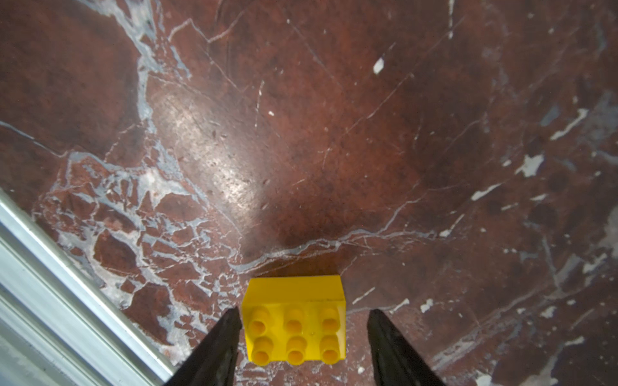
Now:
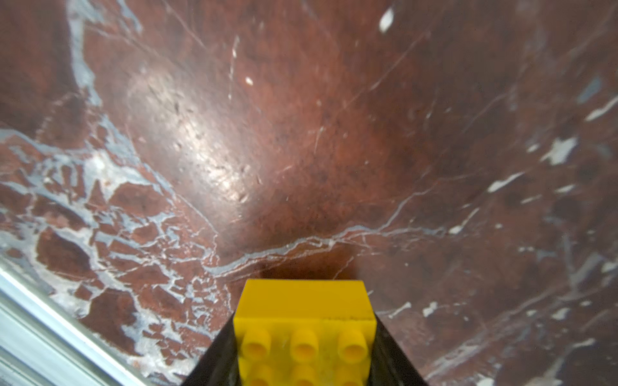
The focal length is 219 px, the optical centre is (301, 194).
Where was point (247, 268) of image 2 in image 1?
[266, 266]
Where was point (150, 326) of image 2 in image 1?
[181, 317]
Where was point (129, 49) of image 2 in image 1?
[181, 91]
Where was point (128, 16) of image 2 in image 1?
[181, 67]
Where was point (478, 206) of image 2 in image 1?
[464, 213]
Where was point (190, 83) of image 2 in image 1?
[225, 115]
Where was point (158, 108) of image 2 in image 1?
[200, 135]
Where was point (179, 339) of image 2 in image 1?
[205, 329]
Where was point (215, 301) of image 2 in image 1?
[238, 295]
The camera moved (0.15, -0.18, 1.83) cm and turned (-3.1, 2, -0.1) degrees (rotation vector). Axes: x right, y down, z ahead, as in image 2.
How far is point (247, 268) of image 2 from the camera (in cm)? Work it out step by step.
Match in image 1: (266, 266)
Lens distortion: small
With the camera's turn undone = (266, 266) rotated by (3.1, -2, 0.1) degrees = (259, 253)
Shift in y = 253 - 268 = -15 px
Pixels from centre = 253 - 194 = 59 px
Depth = (focal length * move down - pixels from centre * move ahead) / shift = (219 * (-0.18) - 59 * 1.83) / (-15) = (-39.42 - 107.97) / (-15) = -147.39 / (-15) = 9.8 cm
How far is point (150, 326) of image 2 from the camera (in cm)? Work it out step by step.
Match in image 1: (181, 317)
Lens distortion: small, but non-square pixels can throw off triangulation
Depth by eye ~ 10.8 cm
